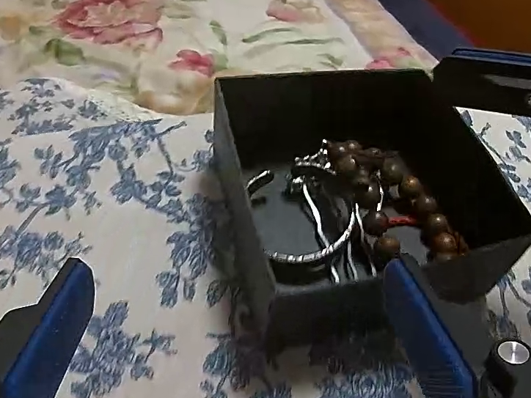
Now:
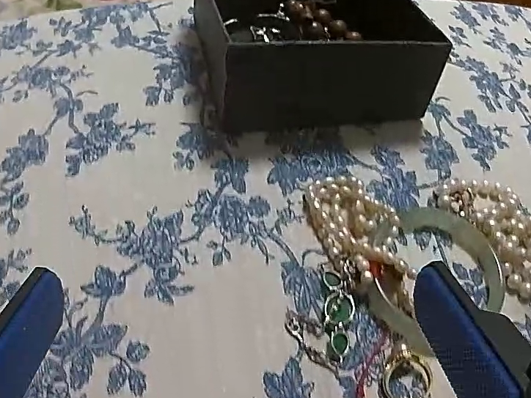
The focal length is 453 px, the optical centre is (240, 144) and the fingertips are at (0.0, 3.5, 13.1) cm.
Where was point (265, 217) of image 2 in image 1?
out of view
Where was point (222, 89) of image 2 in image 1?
[261, 315]
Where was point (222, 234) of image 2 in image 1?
out of view
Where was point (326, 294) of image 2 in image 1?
out of view
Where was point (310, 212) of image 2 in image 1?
out of view
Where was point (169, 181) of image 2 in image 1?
out of view
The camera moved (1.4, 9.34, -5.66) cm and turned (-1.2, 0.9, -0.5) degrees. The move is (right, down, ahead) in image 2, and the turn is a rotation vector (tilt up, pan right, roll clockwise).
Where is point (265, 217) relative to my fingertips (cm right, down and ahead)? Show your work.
Match in image 1: out of view, so can't triangulate
Estimated depth ≈ 20.7 cm
Right of the camera = (x - centre x) · depth / focal length = (265 - 240) · 20.7 / 453 = 1.1 cm
Down from the camera = (y - centre y) · depth / focal length = (217 - 144) · 20.7 / 453 = 3.3 cm
From the fingertips = (right, down, depth) - fingertips = (1.1, 3.3, 20.7) - (0.0, 3.5, 13.1) = (1.1, -0.2, 7.6) cm
Between the fingers? no
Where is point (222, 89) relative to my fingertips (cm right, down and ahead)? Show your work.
Match in image 1: (261, 315)
Lens distortion: small
With the camera's turn undone = (261, 315) rotated by (1.2, -0.9, 0.5) degrees = (252, 304)
Disparity in y = 304 - 89 = 215 px
Pixels from centre = 304 - 144 = 160 px
Depth = (focal length · move down - pixels from centre · move ahead) / disparity = (453 · 9.34 - 160 · (-5.66)) / 215 = (4231.02 - (-905.6)) / 215 = 5136.62 / 215 = 23.9 cm
Right of the camera = (x - centre x) · depth / focal length = (222 - 240) · 23.9 / 453 = -0.9 cm
Down from the camera = (y - centre y) · depth / focal length = (89 - 144) · 23.9 / 453 = -2.9 cm
From the fingertips = (right, down, depth) - fingertips = (-0.9, -2.9, 23.9) - (0.0, 3.5, 13.1) = (-0.9, -6.4, 10.8) cm
Between the fingers? no
